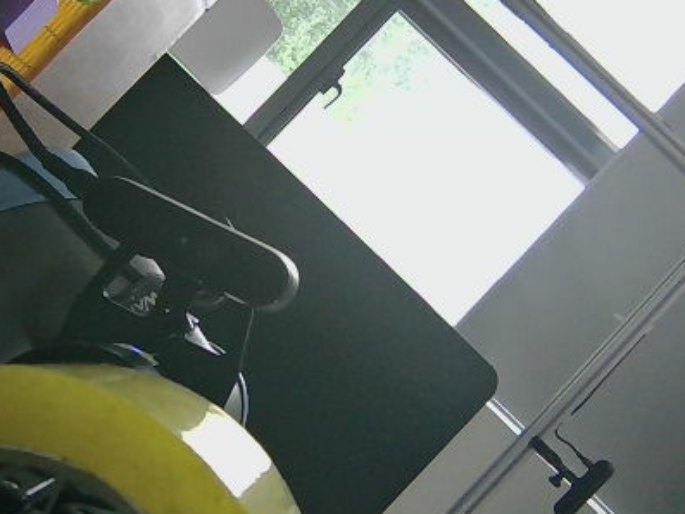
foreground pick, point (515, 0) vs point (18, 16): point (18, 16)
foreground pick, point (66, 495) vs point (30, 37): point (66, 495)
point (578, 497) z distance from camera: 54.2 inches
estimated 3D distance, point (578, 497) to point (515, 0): 33.6 inches
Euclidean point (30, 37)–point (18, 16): 1.8 inches
